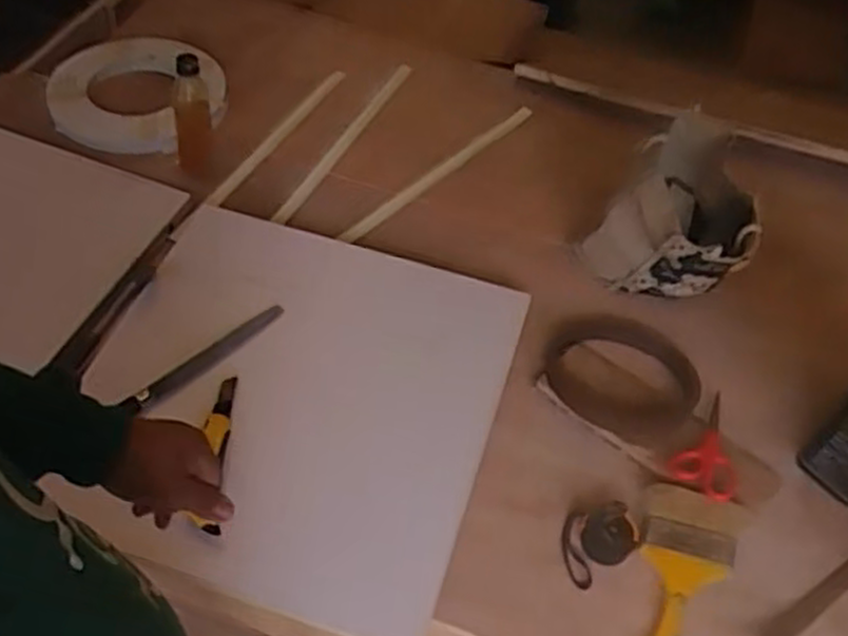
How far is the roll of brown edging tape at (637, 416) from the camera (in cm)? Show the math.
Opposite edges: (548, 337), (693, 413)
True size ≈ 20.7 cm
Size in the image = √((693 - 548)² + (413 - 337)²) = 164 px
Focal length ≈ 810 px
Distance from the camera = focal length × true size / size in the image = 810 × 20.7 / 164 = 102.2 cm
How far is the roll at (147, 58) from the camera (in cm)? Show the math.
Opposite edges: (45, 96), (226, 96)
True size ≈ 29.3 cm
Size in the image = 226 - 45 = 181 px
Distance from the camera = focal length × true size / size in the image = 810 × 29.3 / 181 = 131.1 cm
